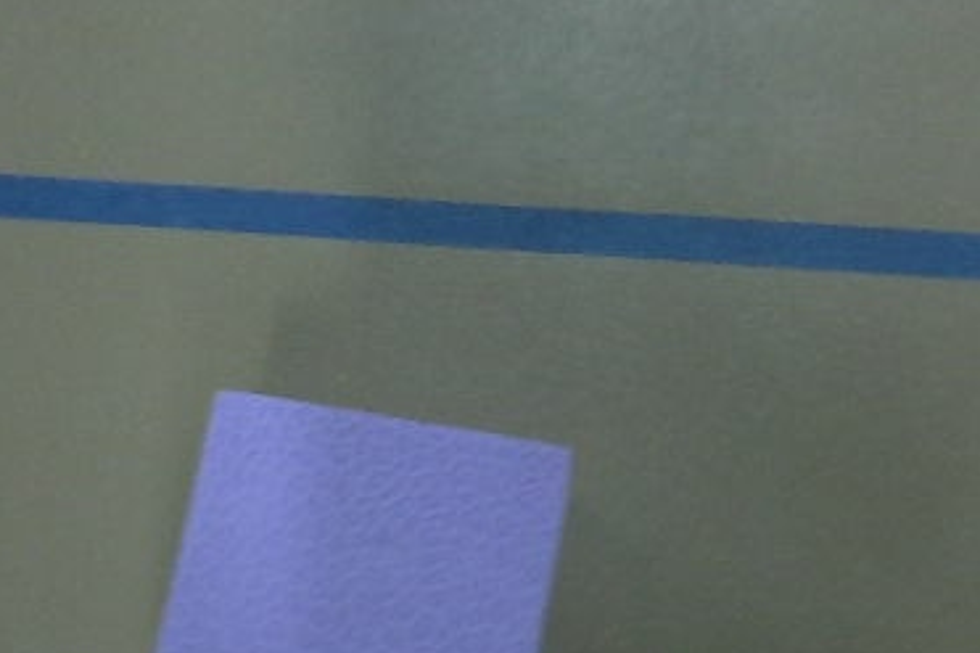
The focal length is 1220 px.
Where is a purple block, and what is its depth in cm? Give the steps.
Pixel: (352, 622)
Opposite edges: (179, 567), (539, 637)
Size in the image = √((539 − 179)² + (637 − 567)²) = 367 px
True size ≈ 5.9 cm
Depth = focal length × true size / size in the image = 1220 × 5.9 / 367 = 19.6 cm
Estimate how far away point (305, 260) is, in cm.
26.7
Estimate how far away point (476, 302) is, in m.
0.26
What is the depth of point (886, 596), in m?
0.25
